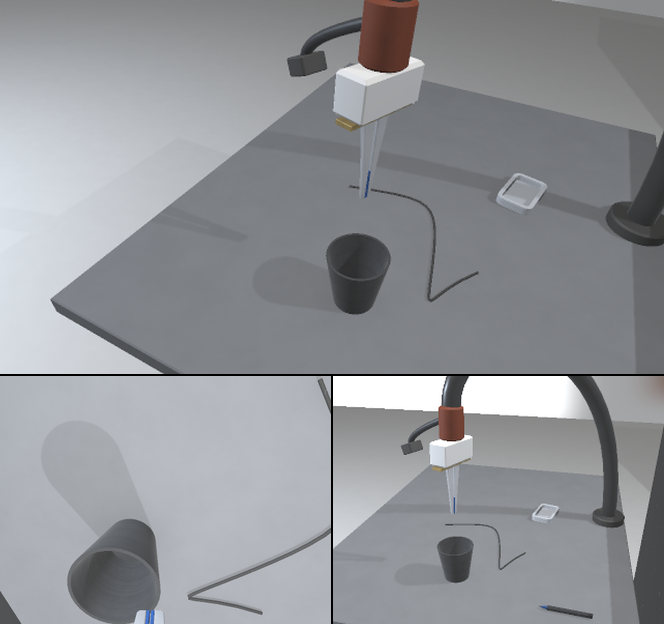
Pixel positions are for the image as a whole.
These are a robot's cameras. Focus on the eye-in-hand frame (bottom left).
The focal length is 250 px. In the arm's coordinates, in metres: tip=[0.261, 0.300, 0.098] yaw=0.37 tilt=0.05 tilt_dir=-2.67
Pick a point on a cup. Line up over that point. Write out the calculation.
Cup: pixel (117, 574)
Where the gripper would land: (165, 518)
Offset right in the picture: about -0.050 m
Offset up in the picture: about -0.056 m
Picture right, in the arm's axes = (cos(yaw), sin(yaw)) = (cos(0.37), sin(0.37)) = (0.932, 0.362)
Picture up, in the arm's axes = (-sin(yaw), cos(yaw)) = (-0.362, 0.932)
Move = offset right * picture right + offset up * picture up = -0.050 * (0.932, 0.362) + (-0.056) * (-0.362, 0.932) = (-0.026, -0.070) m
Goal = tip + move = (0.261, 0.300) + (-0.026, -0.070) = (0.235, 0.230) m
Length of the move = sqrt((-0.026)^2 + (-0.070)^2) = 0.075 m
Lined up already (within 0.02 m)? 0.075 >= 0.02, so no
